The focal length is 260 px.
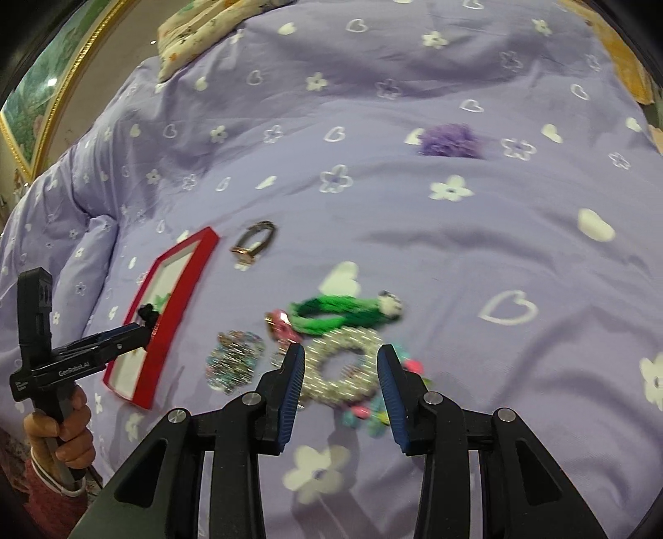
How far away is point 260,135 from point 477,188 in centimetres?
44.1

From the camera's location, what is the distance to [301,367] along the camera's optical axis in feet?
0.353

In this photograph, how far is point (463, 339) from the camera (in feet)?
0.463

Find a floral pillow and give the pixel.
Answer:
(199, 29)

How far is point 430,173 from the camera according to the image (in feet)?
0.797

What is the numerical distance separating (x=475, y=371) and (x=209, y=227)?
0.393 m

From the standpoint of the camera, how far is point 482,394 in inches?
4.48

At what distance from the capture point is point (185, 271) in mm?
310

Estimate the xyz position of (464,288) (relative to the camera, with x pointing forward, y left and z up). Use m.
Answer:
(0.165, -0.090, -0.003)

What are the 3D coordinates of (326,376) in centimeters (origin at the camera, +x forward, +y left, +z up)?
(17.0, 0.7, -6.4)

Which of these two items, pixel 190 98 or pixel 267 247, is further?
pixel 190 98

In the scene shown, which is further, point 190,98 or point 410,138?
point 190,98

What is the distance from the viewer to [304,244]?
0.874 ft

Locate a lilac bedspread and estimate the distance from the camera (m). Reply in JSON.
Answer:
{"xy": [414, 231], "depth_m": 0.212}

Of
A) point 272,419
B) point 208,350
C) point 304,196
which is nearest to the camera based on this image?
point 272,419

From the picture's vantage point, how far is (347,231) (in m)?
0.250

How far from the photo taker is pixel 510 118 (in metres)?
0.270

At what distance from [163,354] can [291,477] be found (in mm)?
230

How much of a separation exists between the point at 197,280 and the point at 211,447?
31.4 centimetres
